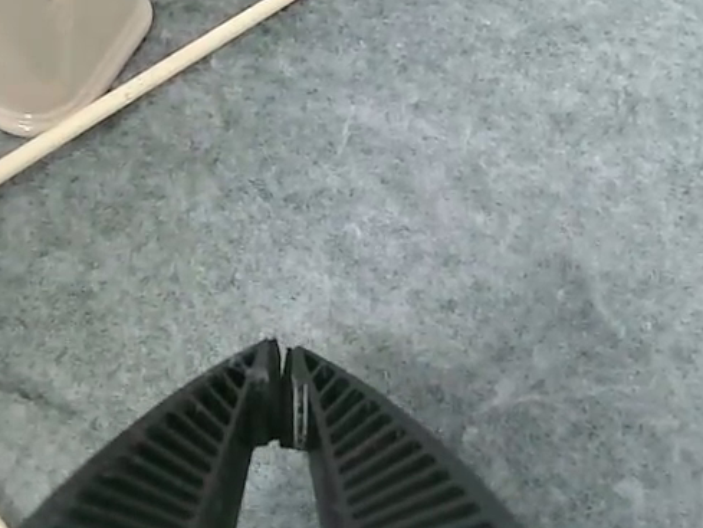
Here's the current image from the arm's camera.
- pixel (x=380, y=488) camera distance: 92 millimeters
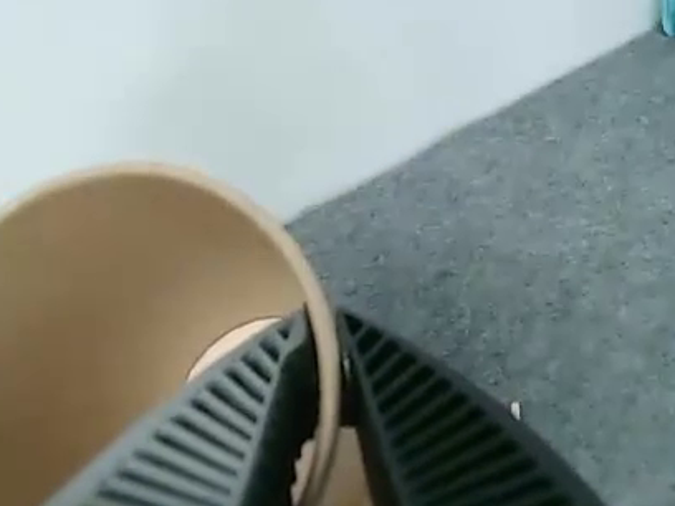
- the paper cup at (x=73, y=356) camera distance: 176 millimeters
